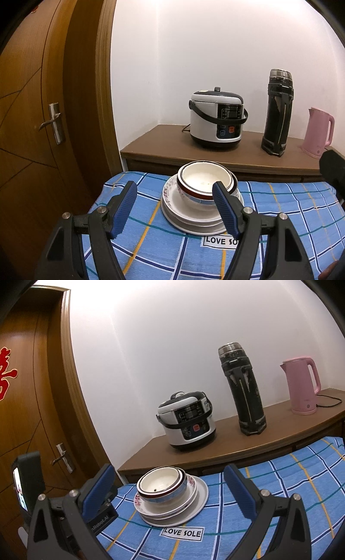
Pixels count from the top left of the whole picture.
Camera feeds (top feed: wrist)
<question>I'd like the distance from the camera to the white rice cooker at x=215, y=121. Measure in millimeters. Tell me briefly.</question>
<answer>Estimated at 402 millimeters.</answer>
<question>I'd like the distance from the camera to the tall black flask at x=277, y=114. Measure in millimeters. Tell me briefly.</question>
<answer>Estimated at 360 millimeters.</answer>
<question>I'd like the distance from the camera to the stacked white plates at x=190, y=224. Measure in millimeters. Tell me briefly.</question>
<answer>Estimated at 213 millimeters.</answer>
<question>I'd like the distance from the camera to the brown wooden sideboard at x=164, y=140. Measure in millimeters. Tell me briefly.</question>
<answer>Estimated at 567 millimeters.</answer>
